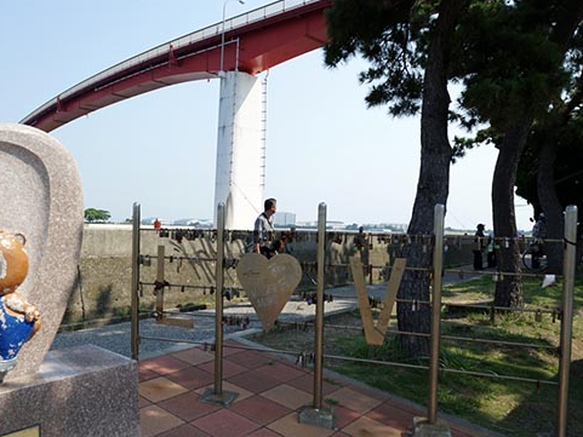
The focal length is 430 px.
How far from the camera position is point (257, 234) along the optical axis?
155 inches

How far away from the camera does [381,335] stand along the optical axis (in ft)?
11.2

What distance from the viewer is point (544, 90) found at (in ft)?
15.4

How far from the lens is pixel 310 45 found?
14.0 meters

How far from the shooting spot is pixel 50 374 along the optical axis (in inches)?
82.0

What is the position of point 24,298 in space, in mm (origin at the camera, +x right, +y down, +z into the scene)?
(-1423, 426, 2117)

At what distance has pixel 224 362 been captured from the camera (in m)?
4.87

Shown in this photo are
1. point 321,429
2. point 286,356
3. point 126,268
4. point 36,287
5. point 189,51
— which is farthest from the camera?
point 189,51

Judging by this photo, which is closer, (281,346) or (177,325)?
(177,325)

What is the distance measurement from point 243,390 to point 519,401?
8.94 feet

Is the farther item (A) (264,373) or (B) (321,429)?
(A) (264,373)

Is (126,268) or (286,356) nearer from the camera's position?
(286,356)

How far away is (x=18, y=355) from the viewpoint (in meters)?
2.04

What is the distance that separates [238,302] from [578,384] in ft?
17.9

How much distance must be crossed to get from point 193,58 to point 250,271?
13893mm

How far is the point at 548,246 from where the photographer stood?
14.0 metres

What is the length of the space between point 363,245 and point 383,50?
4463 millimetres

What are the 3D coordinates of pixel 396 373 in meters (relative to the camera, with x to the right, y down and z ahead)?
(1.15, 1.76, 4.98)

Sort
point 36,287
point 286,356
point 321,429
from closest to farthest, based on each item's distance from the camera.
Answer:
point 36,287 → point 321,429 → point 286,356

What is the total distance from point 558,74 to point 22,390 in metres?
5.83

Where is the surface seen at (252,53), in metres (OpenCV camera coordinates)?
(-1.38, -5.31, 14.26)

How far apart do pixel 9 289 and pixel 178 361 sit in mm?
3048

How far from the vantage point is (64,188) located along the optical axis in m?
2.32
